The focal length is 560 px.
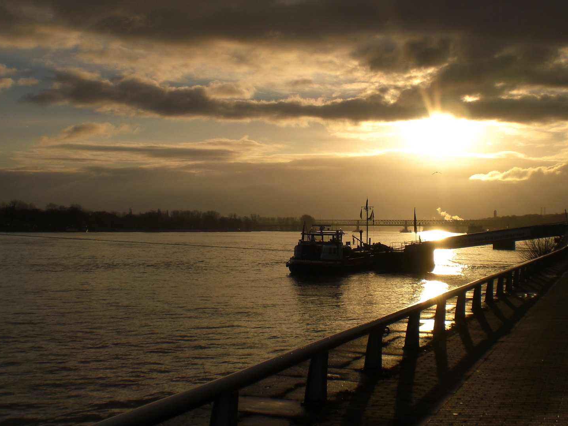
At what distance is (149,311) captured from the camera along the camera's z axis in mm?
28102

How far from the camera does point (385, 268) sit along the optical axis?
58.3 metres

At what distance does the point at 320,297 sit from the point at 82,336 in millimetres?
18328

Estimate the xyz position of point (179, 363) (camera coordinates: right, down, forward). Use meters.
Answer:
(-2.98, 4.27, 15.90)

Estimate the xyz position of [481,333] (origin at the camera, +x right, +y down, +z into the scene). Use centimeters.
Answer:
(367, 224, 1061)

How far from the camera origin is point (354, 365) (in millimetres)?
7896

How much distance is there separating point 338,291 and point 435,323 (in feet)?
100

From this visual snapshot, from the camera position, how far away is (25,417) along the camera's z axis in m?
11.6

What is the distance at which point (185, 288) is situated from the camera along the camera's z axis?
39.5 meters

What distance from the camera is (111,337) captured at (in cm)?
2049

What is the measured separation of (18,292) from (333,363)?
1315 inches

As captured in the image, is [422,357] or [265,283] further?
[265,283]

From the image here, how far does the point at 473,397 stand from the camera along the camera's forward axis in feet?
20.8

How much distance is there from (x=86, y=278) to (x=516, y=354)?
1681 inches

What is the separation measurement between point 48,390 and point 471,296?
49.7 feet

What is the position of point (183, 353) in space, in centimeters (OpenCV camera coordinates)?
(-313, 436, 1739)

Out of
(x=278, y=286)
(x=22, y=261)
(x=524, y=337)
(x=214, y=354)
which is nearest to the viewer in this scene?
(x=524, y=337)

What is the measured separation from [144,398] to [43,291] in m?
27.9

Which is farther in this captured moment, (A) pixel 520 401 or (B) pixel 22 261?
(B) pixel 22 261

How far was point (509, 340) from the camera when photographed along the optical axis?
9.94 meters

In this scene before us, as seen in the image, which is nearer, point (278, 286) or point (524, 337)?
point (524, 337)

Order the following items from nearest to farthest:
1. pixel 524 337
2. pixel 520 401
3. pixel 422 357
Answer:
pixel 520 401 → pixel 422 357 → pixel 524 337

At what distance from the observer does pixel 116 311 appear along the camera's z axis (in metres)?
27.8
